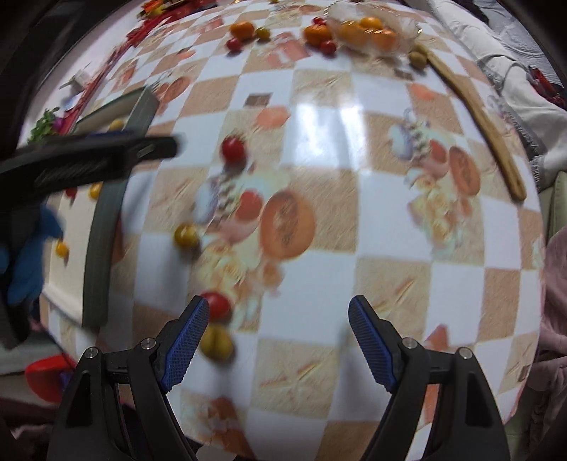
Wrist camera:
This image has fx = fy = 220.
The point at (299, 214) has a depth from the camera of 0.16 meters.
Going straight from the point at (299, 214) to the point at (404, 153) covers 0.11 meters.
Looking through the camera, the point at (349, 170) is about 0.16 meters away.
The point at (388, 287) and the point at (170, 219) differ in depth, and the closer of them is the point at (388, 287).
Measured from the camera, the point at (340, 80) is 0.17 meters away.
